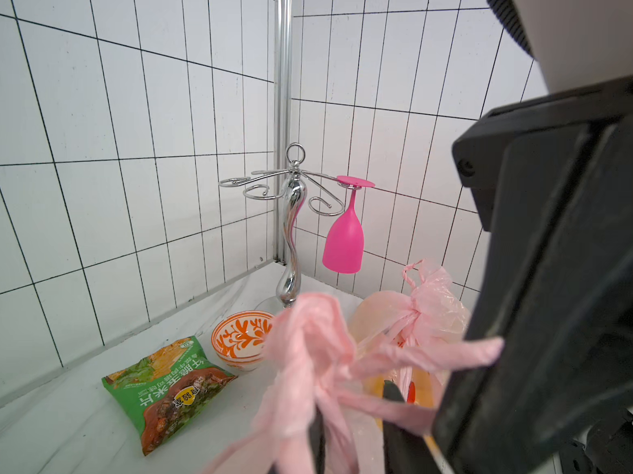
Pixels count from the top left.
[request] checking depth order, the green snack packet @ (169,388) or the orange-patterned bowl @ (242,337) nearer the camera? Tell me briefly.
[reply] Going with the green snack packet.
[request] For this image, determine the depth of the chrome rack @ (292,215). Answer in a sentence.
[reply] It's roughly 0.494 m from the lens.
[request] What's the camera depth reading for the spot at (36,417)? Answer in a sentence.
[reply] I'd say 0.402 m.
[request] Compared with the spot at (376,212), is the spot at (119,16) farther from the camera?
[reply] no
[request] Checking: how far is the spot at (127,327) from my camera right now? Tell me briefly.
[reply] Depth: 0.578 m.
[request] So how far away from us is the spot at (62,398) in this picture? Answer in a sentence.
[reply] That's 0.426 m.
